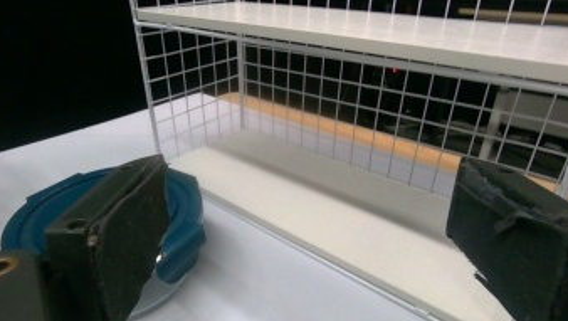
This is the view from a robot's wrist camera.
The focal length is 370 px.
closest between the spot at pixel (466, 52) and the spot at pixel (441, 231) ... the spot at pixel (466, 52)
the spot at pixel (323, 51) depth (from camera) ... 262 millimeters
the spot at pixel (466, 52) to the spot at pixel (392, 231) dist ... 198 millimeters
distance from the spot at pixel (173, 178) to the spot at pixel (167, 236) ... 81 millimeters
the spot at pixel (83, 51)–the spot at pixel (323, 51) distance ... 534 millimeters
